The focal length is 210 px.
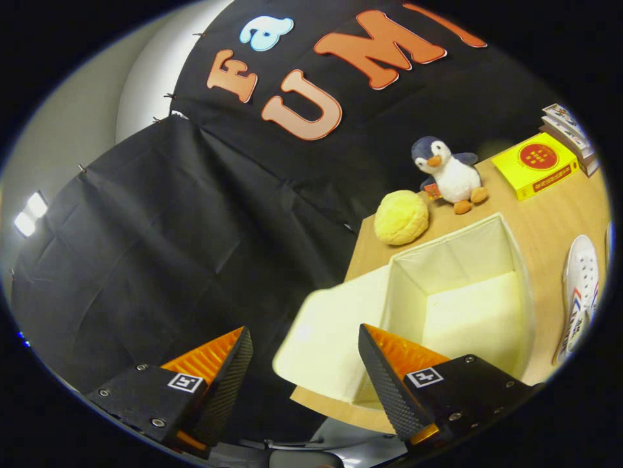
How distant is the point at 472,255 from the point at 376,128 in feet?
2.106

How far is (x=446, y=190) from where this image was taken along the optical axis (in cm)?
46.3

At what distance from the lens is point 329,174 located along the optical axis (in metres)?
0.963

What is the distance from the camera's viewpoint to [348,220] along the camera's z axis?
1.101 metres

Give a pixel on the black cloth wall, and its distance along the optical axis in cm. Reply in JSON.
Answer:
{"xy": [158, 260], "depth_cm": 66.2}

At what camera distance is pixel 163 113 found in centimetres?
107.5

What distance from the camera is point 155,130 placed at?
0.813 m

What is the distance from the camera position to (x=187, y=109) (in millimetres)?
882

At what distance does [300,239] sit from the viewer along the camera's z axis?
1043 millimetres

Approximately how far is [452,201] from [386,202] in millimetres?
194

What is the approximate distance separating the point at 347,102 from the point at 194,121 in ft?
2.946

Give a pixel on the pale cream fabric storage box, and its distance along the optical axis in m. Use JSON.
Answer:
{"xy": [463, 292], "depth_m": 0.309}

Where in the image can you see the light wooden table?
(541, 221)

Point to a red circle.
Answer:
[535,166]

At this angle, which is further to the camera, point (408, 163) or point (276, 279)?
point (276, 279)

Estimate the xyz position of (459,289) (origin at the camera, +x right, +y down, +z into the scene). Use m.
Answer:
(0.283, 0.116, 0.320)

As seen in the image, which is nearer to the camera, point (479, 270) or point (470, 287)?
point (479, 270)

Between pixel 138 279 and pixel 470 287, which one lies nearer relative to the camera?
pixel 470 287

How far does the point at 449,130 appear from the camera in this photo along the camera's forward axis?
53.6 centimetres

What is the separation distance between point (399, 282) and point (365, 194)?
2.388ft

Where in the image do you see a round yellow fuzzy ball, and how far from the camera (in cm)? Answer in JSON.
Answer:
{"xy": [401, 217], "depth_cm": 51.7}

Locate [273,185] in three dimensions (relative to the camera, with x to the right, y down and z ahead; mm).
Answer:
(-187, -278, 1027)
